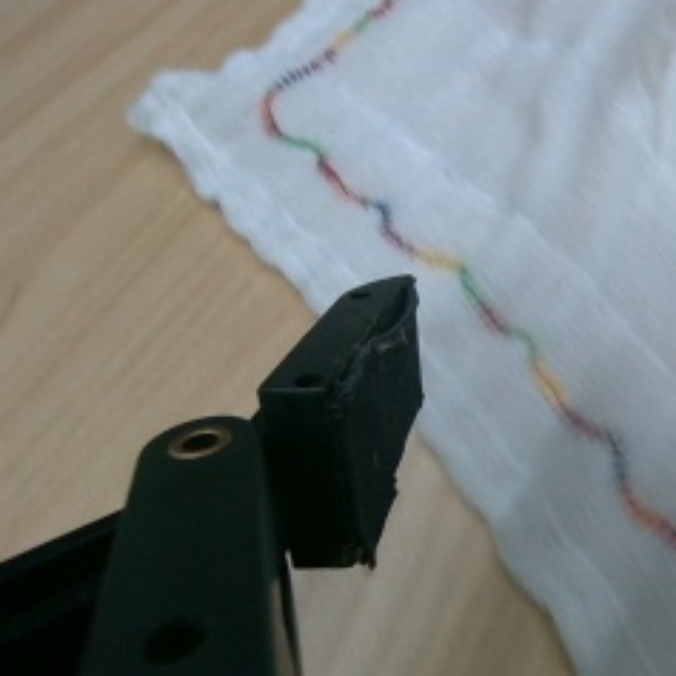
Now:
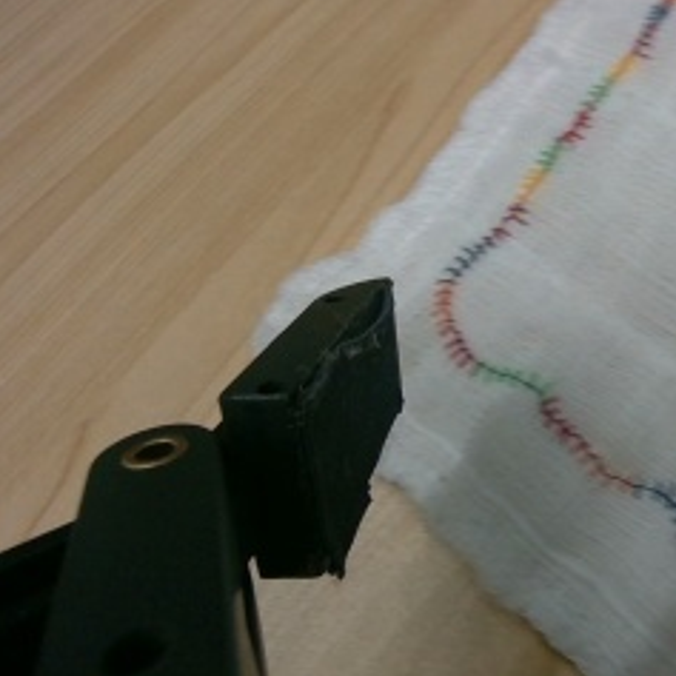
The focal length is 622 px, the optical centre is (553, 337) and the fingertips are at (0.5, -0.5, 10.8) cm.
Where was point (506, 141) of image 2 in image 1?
[331, 16]
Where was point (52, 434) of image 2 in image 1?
out of view
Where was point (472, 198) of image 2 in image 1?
[301, 46]
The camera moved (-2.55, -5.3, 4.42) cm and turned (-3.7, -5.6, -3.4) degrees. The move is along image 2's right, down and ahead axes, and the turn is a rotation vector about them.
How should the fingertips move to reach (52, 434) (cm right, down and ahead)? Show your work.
Match in image 1: out of view, so can't triangulate
Depth by eye ≈ 13.9 cm
Right of the camera = (x − centre x) × depth / focal length = (52 − 553) × 13.9 / 622 = -11.2 cm
Down from the camera = (y − centre y) × depth / focal length = (434 − 337) × 13.9 / 622 = 2.2 cm
From the fingertips = (right, down, depth) − fingertips = (-11.2, 2.2, 13.9) − (0.5, -0.5, 10.8) = (-11.7, 2.7, 3.1) cm
Between the fingers? no
